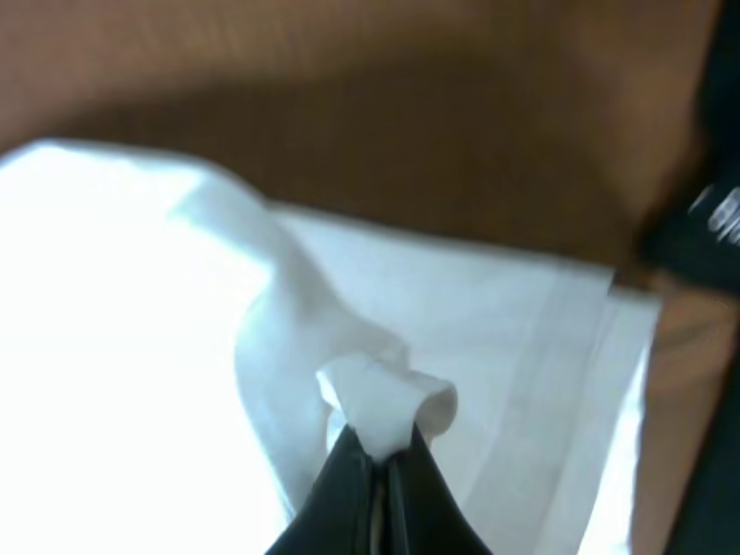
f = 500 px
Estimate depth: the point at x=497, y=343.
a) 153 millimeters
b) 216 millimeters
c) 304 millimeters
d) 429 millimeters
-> b
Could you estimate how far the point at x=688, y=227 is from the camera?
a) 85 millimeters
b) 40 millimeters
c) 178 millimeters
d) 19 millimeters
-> c
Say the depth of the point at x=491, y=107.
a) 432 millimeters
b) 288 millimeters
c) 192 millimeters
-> c
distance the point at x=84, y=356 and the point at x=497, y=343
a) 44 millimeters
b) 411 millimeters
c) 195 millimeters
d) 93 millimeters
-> c
